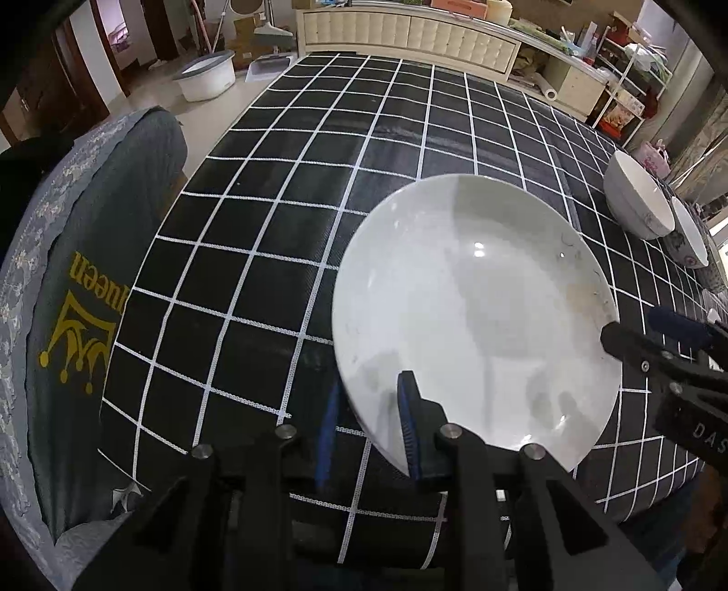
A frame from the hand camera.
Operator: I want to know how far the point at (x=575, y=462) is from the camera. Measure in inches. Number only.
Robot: 3.9
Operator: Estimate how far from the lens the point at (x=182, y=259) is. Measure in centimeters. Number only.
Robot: 17.0
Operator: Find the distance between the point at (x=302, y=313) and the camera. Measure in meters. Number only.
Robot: 0.161
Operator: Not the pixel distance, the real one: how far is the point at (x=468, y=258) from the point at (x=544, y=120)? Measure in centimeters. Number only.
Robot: 32.9
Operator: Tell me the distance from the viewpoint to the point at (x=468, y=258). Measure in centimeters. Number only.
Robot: 15.4
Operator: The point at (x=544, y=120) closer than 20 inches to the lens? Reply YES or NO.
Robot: YES
